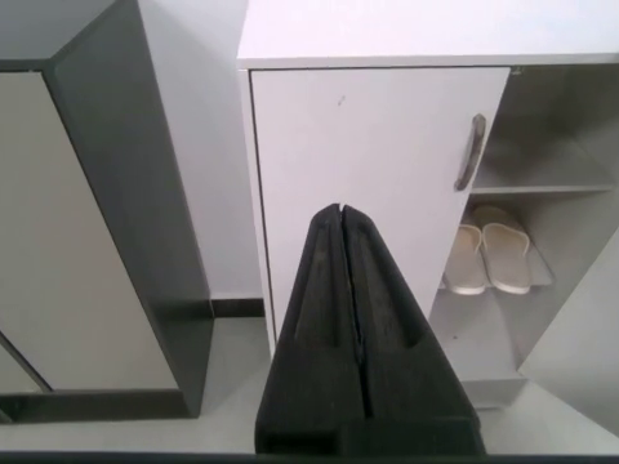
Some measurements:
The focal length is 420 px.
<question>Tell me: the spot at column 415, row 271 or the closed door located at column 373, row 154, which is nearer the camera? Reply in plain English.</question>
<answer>It's the closed door located at column 373, row 154.</answer>
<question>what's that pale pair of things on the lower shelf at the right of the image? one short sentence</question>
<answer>It's a pair of light-coloured slippers.</answer>
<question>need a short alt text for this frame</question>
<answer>Robot gripper facing a white cabinet</answer>
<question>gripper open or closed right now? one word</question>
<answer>Closed</answer>
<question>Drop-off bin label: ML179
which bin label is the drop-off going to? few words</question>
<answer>Bin ML179</answer>
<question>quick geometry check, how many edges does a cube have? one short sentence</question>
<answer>A cube has 12 edges.</answer>
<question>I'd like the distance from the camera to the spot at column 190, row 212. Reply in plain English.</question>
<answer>I'd estimate 94.6 cm.</answer>
